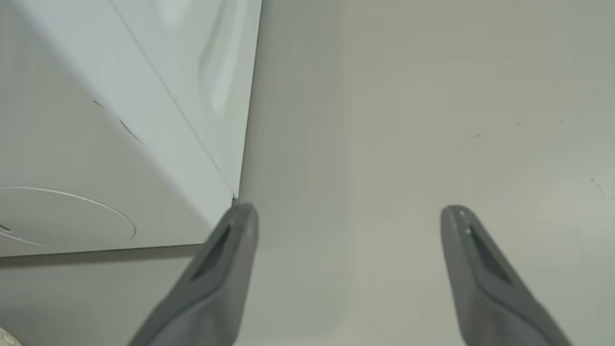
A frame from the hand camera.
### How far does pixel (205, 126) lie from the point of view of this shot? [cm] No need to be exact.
Estimated at 35 centimetres.

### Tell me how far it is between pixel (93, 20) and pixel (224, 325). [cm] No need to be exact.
About 20 centimetres, straight-line.

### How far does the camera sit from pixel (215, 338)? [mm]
It's 77 millimetres away.

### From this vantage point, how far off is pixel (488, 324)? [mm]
It's 79 millimetres away.

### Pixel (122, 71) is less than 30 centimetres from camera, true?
Yep.

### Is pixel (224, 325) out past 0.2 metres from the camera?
Nope.

